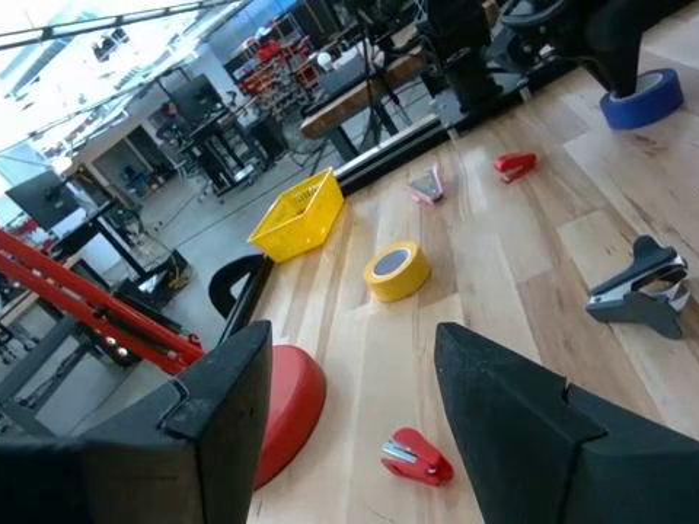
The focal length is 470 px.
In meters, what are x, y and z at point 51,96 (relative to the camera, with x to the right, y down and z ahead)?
(-2.929, -1.626, 4.443)

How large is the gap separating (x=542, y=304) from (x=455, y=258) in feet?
0.399

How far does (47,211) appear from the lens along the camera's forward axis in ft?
12.214

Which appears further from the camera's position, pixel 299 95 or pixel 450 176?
pixel 299 95

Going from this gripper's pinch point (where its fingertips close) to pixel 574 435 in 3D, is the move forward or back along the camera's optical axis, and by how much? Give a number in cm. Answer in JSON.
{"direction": "back", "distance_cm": 4.9}

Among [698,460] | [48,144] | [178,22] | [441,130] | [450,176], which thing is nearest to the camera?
[698,460]

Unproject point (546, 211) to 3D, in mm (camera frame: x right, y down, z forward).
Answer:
(171, -44, 420)

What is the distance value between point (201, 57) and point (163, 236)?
1.910 metres

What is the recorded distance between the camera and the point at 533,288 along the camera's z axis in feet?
1.162

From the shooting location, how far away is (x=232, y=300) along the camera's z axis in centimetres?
69.1

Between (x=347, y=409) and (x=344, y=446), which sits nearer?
(x=344, y=446)

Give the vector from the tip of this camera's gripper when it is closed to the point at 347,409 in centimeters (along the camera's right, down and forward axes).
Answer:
(-0.6, 9.4, 25.5)

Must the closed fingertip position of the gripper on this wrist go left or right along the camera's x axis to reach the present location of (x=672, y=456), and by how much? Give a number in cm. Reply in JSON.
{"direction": "right", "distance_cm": 2.7}

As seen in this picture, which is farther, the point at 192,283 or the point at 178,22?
the point at 178,22

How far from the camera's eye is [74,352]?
3617 millimetres

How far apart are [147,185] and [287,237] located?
470.8cm

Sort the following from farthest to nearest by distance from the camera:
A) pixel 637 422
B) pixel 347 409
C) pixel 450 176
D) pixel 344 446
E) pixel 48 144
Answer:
1. pixel 48 144
2. pixel 450 176
3. pixel 347 409
4. pixel 344 446
5. pixel 637 422

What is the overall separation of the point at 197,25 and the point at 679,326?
547.0 cm

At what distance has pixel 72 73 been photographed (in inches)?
177.64

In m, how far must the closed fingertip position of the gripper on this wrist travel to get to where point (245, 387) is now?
0.044

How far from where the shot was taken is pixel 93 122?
4588mm

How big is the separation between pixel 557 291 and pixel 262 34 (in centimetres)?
486.3

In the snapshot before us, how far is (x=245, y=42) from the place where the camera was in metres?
4.689

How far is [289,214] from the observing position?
79.2cm

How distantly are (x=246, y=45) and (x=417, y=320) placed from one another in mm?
4861

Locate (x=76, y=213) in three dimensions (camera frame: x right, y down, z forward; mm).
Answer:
(-2422, -433, 4022)

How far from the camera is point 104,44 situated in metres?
4.607
